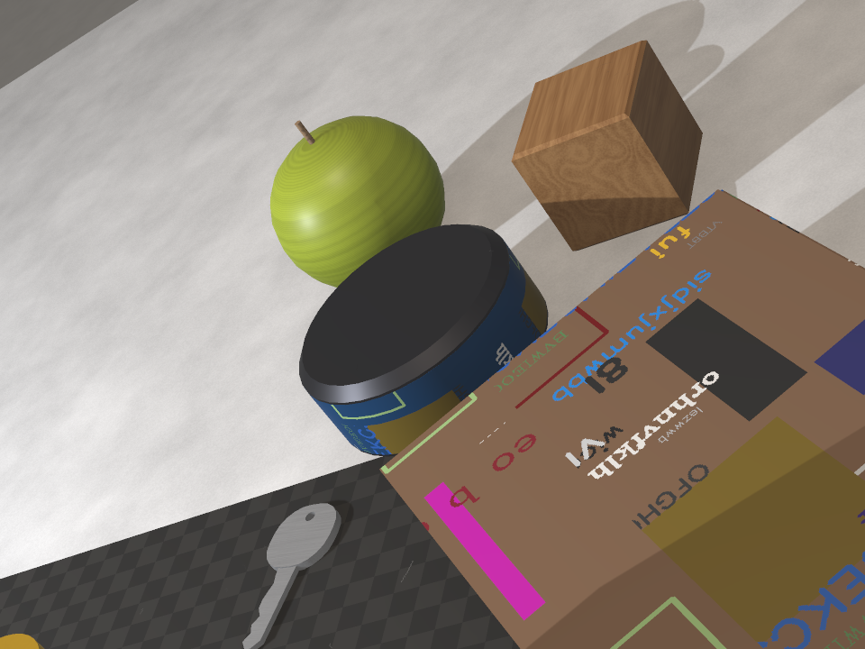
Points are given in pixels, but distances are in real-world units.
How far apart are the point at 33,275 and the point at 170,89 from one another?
6.09 inches

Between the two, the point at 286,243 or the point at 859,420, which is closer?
the point at 859,420

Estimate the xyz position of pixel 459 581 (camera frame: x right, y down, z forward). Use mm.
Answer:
(8, 77, 512)

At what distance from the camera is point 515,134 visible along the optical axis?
0.71 m

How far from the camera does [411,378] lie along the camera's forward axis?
0.55 metres

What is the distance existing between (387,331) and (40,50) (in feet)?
10.89

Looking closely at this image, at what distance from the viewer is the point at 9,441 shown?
29.97 inches

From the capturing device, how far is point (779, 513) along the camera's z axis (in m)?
0.41

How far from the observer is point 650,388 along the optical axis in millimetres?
478

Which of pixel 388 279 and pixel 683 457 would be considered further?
pixel 388 279

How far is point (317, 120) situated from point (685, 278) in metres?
0.36

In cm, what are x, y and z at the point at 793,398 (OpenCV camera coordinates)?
(9.4, 1.9, 44.2)

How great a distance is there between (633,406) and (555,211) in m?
0.14

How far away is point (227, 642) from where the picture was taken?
0.56 meters

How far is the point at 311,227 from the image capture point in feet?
2.09

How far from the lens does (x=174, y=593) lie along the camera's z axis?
23.40 inches

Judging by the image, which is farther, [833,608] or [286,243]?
[286,243]
